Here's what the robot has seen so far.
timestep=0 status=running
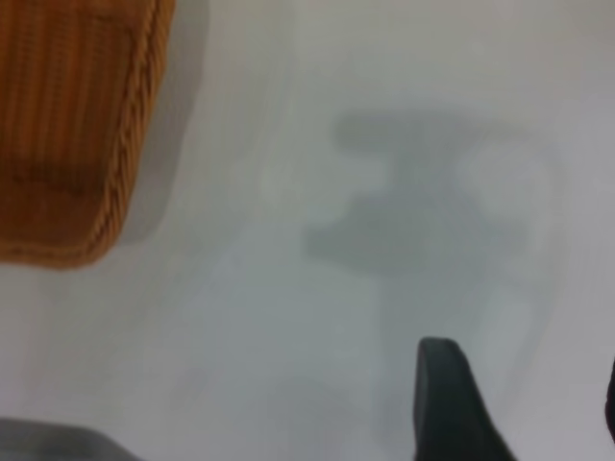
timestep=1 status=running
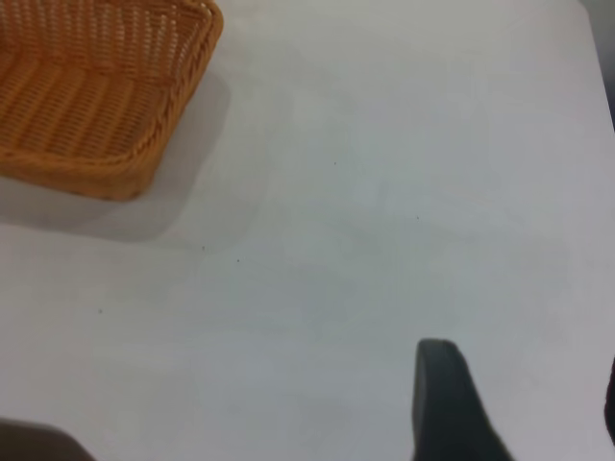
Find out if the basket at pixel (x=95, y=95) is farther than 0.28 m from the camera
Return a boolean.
true
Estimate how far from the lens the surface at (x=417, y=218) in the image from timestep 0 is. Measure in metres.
about 0.433 m
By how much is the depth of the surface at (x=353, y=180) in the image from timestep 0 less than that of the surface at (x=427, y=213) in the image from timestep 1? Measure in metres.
0.085 m
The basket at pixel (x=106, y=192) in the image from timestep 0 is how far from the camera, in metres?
about 0.337 m
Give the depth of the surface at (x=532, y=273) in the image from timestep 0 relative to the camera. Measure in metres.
about 0.440 m
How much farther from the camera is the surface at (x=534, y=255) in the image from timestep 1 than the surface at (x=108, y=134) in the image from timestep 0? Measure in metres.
0.092 m
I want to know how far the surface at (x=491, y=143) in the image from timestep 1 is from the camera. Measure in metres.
about 0.563 m
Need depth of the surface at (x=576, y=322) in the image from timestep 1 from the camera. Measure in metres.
about 0.475 m
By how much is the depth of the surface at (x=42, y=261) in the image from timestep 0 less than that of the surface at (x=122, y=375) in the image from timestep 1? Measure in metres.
0.076 m
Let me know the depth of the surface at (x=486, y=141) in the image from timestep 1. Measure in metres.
about 0.563 m
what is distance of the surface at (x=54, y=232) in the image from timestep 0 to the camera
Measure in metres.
about 0.368 m
